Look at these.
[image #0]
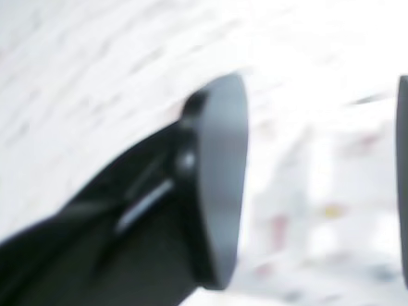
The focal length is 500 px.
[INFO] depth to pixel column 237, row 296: 27.3 centimeters
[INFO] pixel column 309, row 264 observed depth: 25.4 centimeters
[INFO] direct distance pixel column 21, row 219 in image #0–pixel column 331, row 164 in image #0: 21.8 centimeters
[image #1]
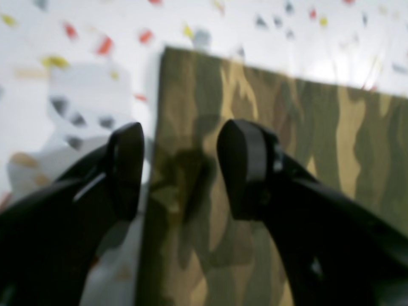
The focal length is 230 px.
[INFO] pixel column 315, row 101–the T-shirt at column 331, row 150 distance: 3.3 centimeters
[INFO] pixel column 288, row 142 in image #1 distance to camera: 14.5 centimeters
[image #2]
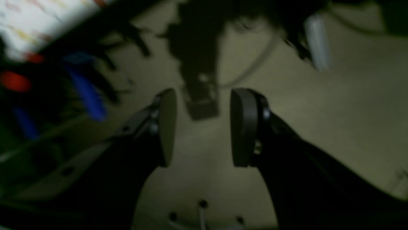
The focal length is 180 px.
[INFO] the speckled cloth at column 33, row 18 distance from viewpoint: 18.4 centimeters
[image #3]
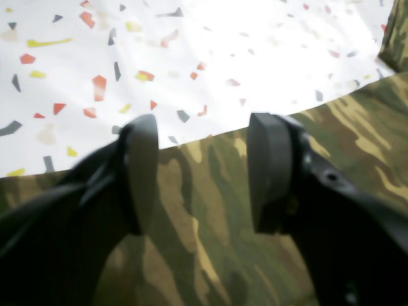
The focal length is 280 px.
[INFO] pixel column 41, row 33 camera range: 20.1 centimeters
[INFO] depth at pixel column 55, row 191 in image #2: 5.0 centimeters
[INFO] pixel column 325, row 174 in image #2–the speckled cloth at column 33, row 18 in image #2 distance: 27.2 centimeters
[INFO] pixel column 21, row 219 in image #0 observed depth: 37.3 centimeters
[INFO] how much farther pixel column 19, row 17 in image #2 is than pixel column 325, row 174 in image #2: 13.0 centimeters
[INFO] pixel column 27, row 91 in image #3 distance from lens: 18.6 centimeters
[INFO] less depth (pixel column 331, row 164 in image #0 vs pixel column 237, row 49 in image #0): pixel column 331, row 164 in image #0
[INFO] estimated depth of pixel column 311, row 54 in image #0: 28.4 centimeters
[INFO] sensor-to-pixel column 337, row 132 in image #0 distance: 26.3 centimeters
